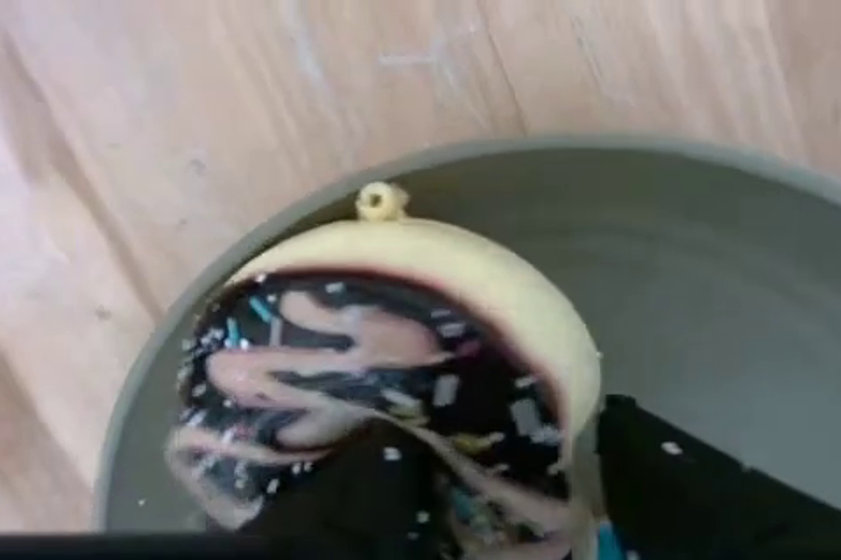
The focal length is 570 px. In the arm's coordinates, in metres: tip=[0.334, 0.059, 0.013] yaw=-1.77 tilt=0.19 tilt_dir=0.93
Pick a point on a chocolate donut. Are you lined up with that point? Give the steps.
Chocolate donut: pixel (407, 353)
Going straight down, the gripper lands at: (516, 416)
Offset right in the image ≈ -0.016 m
Offset up in the image ≈ 0.019 m
Image right, in the arm's axes = (cos(yaw), sin(yaw)) = (cos(-1.77), sin(-1.77)) = (-0.198, -0.980)
Image up, in the arm's axes = (-sin(yaw), cos(yaw)) = (0.980, -0.198)
Move = offset right · image right + offset up · image up = -0.016 · (-0.198, -0.980) + 0.019 · (0.980, -0.198) = (0.022, 0.012) m
New position = tip + move = (0.334, 0.059) + (0.022, 0.012) = (0.356, 0.071) m
Distance to move = √(0.022² + 0.012²) = 0.025 m
Lined up (within 0.02 m)? 0.025 ≥ 0.02, so no
